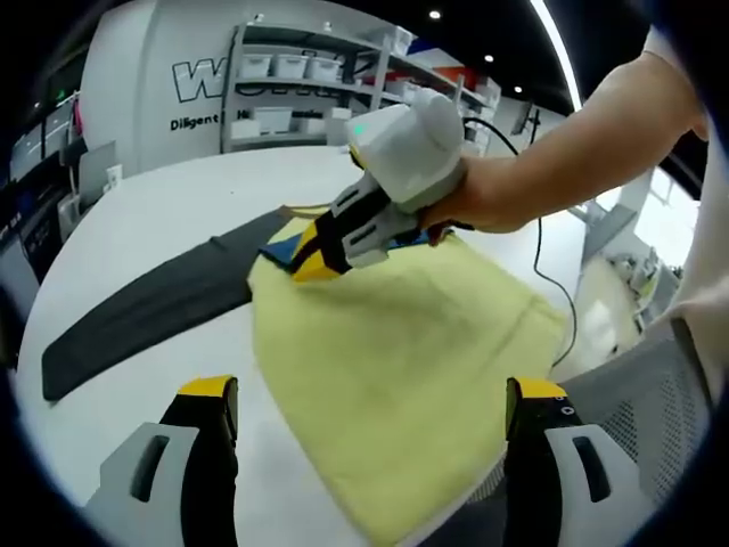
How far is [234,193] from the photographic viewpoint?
44.3 centimetres

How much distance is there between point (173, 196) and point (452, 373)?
24.91 inches

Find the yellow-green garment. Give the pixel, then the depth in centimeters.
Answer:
[399,353], 20.1 centimeters

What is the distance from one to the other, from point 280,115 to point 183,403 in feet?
8.351

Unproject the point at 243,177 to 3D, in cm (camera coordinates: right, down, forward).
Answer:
(-33.4, -25.3, 54.5)

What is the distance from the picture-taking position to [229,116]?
145.6 cm

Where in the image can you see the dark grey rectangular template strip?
[137,313]

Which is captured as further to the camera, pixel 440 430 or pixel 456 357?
pixel 456 357

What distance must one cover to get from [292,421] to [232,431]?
0.074m

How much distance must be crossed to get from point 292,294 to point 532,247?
51.8cm

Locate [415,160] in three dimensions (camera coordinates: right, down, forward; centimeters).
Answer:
(2.8, -6.9, 13.6)

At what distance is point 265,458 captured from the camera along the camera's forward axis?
11.0 cm

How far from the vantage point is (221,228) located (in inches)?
12.58

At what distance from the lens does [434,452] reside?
0.131m

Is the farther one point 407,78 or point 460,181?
point 407,78

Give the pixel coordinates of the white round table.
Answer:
[148, 228]

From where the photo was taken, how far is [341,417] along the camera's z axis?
0.147 m

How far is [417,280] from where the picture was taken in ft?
0.952

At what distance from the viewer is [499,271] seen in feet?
1.129

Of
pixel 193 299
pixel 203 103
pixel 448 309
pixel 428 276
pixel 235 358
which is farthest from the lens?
pixel 203 103
